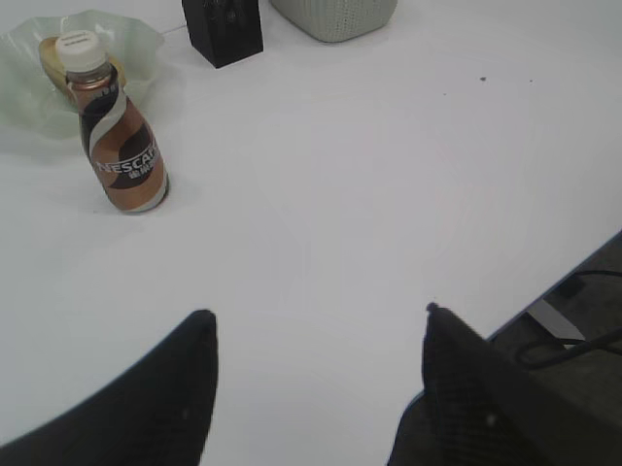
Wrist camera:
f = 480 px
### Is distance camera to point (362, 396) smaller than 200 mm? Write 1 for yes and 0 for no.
0

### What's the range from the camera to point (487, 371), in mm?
approximately 88 mm

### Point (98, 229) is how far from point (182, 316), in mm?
approximately 128 mm

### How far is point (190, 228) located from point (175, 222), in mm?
approximately 16 mm

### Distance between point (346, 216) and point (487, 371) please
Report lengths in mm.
approximately 370 mm

